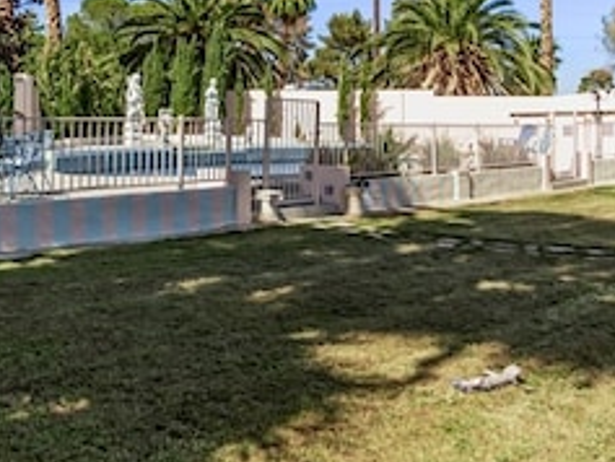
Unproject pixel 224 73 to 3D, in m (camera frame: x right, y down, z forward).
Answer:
(-3.19, -6.02, 28.82)

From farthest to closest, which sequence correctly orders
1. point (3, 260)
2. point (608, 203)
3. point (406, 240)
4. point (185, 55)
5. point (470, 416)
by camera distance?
point (185, 55) > point (608, 203) > point (406, 240) > point (3, 260) > point (470, 416)

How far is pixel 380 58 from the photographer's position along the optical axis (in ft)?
114

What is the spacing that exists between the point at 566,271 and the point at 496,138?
11.0 meters

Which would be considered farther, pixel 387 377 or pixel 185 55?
pixel 185 55

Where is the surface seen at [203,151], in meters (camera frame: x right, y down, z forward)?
(-1.66, -1.29, 12.18)

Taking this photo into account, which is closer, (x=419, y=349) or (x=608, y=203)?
(x=419, y=349)

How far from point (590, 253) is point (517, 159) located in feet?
33.2

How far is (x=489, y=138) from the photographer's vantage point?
64.2 ft

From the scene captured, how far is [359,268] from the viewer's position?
9.28 meters

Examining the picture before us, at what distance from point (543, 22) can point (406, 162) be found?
21.4 m

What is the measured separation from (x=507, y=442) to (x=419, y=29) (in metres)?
30.6

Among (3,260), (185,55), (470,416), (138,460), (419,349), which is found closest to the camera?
(138,460)

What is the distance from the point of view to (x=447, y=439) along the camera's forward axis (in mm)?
4392

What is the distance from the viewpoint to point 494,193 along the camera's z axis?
1881 cm

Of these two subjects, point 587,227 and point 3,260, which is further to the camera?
point 587,227

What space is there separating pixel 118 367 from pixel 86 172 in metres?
5.65

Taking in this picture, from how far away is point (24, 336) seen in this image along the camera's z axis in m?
5.94

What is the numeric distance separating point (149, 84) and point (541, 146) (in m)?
15.3

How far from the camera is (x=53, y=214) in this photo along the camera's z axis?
993 centimetres

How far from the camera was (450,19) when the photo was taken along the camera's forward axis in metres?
32.1

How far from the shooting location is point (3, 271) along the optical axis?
839 centimetres

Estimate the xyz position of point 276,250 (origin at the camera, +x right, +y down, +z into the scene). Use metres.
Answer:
(-0.43, 0.20, 10.41)
